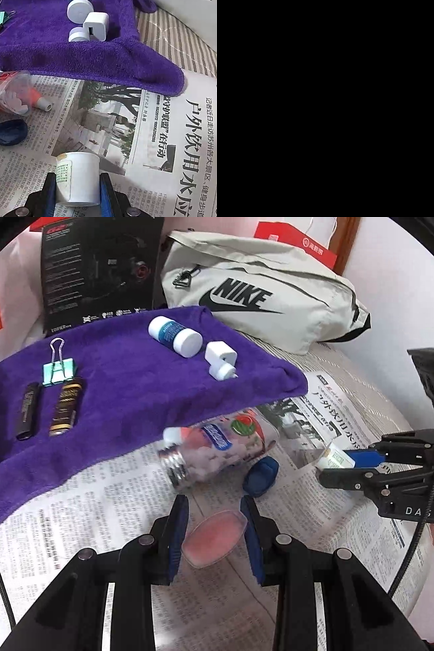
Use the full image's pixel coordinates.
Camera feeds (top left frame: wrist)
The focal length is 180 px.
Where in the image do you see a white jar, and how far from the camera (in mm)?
(78, 179), 95 mm

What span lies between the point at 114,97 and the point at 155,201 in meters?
0.095

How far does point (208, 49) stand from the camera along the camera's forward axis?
0.221m

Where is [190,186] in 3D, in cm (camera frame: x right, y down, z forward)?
(6.6, 5.7, 11.8)

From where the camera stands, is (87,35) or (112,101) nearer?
(112,101)

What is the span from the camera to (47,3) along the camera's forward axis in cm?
27.9

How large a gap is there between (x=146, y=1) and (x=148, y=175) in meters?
0.278

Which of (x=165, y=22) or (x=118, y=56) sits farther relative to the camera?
(x=165, y=22)

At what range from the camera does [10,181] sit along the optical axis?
116 mm

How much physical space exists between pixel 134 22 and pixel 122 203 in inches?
6.68

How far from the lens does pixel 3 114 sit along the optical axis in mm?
152

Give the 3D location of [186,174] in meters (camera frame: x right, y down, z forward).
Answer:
(0.063, 0.049, 0.123)

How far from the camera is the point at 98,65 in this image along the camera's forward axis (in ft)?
0.521

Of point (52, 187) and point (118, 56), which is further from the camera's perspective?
point (118, 56)

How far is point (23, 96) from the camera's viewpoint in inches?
5.22

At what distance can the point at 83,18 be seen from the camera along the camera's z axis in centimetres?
22.1

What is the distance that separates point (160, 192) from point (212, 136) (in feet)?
0.227

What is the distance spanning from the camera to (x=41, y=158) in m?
0.130
